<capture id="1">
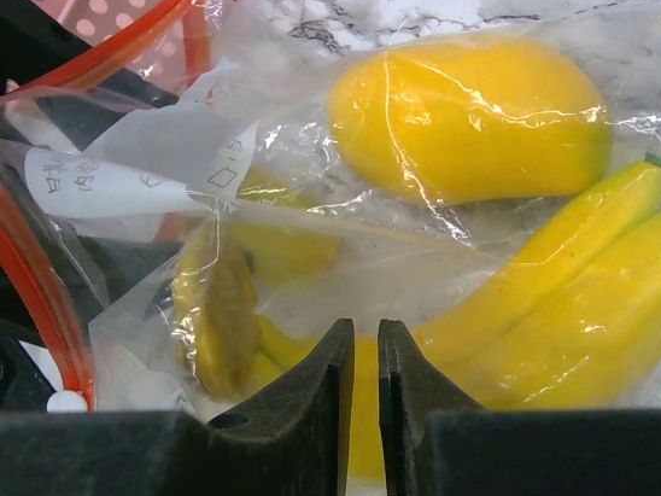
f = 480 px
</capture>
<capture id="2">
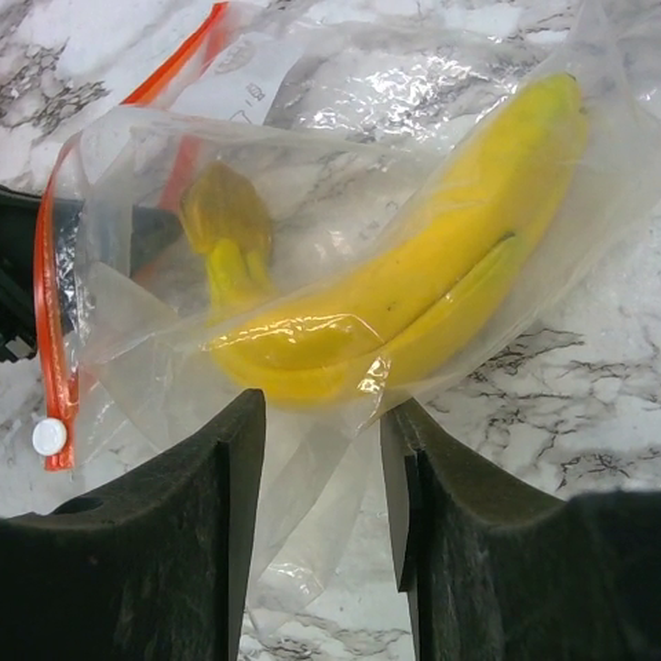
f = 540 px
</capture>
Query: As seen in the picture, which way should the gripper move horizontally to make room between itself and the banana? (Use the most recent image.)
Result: Left.
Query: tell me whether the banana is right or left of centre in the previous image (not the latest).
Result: Right.
